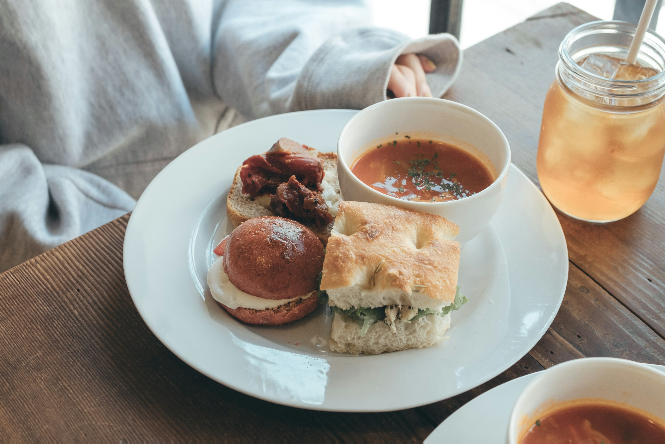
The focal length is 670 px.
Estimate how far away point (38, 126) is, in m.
0.572
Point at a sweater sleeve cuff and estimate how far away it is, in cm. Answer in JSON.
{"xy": [369, 68], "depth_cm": 54.1}
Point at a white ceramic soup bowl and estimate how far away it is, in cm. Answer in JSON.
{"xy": [435, 129], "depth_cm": 45.6}
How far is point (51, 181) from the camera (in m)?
0.566
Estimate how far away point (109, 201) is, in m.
0.595
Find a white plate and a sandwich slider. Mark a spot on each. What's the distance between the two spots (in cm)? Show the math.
White plate: pixel (300, 349), depth ≈ 37.9 cm
Sandwich slider: pixel (390, 278), depth ≈ 34.6 cm
Difference across the image ≈ 6.4 cm
Depth difference = 37.9 − 34.6 = 3.3 cm
Straight-line distance = √(difference across the image² + depth difference²) = √(6.4² + 3.3²) = 7.2 cm
